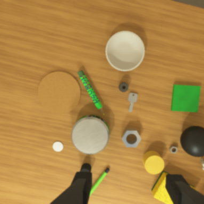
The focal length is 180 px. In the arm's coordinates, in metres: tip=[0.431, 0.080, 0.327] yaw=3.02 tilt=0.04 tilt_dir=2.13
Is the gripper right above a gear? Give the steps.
Gear: at (125, 88)
Going straight down, the gripper lands at: (114, 106)
Offset right in the picture ≈ 0.021 m
Offset up in the picture ≈ 0.043 m
Picture right, in the arm's axes = (cos(yaw), sin(yaw)) = (cos(3.02), sin(3.02)) = (-0.993, 0.121)
Picture up, in the arm's axes = (-sin(yaw), cos(yaw)) = (-0.121, -0.993)
Move = offset right × picture right + offset up × picture up = 0.021 × (-0.993, 0.121) + 0.043 × (-0.121, -0.993) = (-0.026, -0.040) m
Target = tip + move = (0.431, 0.080) + (-0.026, -0.040) = (0.405, 0.040) m
Distance to move = √((-0.026)² + (-0.040)²) = 0.048 m
Lined up (within 0.02 m)? 0.048 ≥ 0.02, so no
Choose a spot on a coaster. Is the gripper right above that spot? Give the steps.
Coaster: at (59, 92)
Going straight down, the gripper lands at: (114, 106)
Offset right in the picture ≈ -0.127 m
Offset up in the picture ≈ 0.030 m
Picture right, in the arm's axes = (cos(yaw), sin(yaw)) = (cos(3.02), sin(3.02)) = (-0.993, 0.121)
Picture up, in the arm's axes = (-sin(yaw), cos(yaw)) = (-0.121, -0.993)
Move = offset right × picture right + offset up × picture up = -0.127 × (-0.993, 0.121) + 0.030 × (-0.121, -0.993) = (0.122, -0.045) m
Target = tip + move = (0.431, 0.080) + (0.122, -0.045) = (0.553, 0.035) m
Distance to move = √(0.122² + (-0.045)²) = 0.130 m
Lined up (within 0.02 m)? 0.130 ≥ 0.02, so no
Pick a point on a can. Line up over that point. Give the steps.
Can: at (90, 134)
Going straight down, the gripper lands at: (114, 106)
Offset right in the picture ≈ -0.052 m
Offset up in the picture ≈ -0.057 m
Picture right, in the arm's axes = (cos(yaw), sin(yaw)) = (cos(3.02), sin(3.02)) = (-0.993, 0.121)
Picture up, in the arm's axes = (-sin(yaw), cos(yaw)) = (-0.121, -0.993)
Move = offset right × picture right + offset up × picture up = -0.052 × (-0.993, 0.121) + (-0.057) × (-0.121, -0.993) = (0.059, 0.050) m
Target = tip + move = (0.431, 0.080) + (0.059, 0.050) = (0.490, 0.130) m
Distance to move = √(0.059² + 0.050²) = 0.077 m
Lined up before the move (within 0.02 m)? 0.077 ≥ 0.02, so no
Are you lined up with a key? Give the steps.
Key: at (132, 100)
Going straight down, the gripper lands at: (114, 106)
Offset right in the picture ≈ 0.040 m
Offset up in the picture ≈ 0.016 m
Picture right, in the arm's axes = (cos(yaw), sin(yaw)) = (cos(3.02), sin(3.02)) = (-0.993, 0.121)
Picture up, in the arm's axes = (-sin(yaw), cos(yaw)) = (-0.121, -0.993)
Move = offset right × picture right + offset up × picture up = 0.040 × (-0.993, 0.121) + 0.016 × (-0.121, -0.993) = (-0.042, -0.011) m
Target = tip + move = (0.431, 0.080) + (-0.042, -0.011) = (0.389, 0.069) m
Distance to move = √((-0.042)² + (-0.011)²) = 0.043 m
Lined up (within 0.02 m)? 0.043 ≥ 0.02, so no
